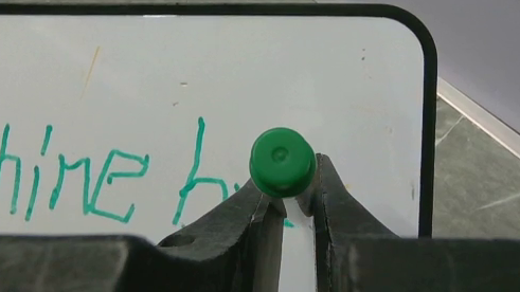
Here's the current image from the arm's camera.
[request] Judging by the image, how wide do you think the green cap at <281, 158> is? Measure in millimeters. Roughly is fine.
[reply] 14 mm.
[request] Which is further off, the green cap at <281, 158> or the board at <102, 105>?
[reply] The board.
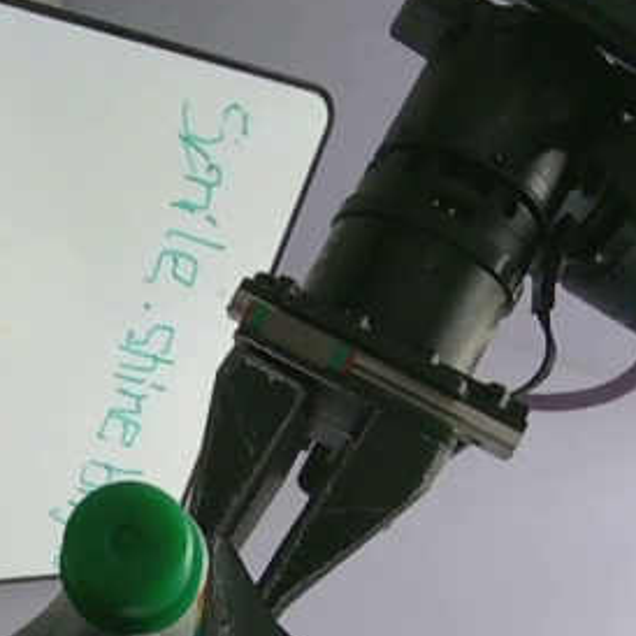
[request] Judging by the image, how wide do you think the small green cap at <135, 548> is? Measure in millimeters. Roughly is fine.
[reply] 17 mm.
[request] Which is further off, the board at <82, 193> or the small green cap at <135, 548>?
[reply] The board.
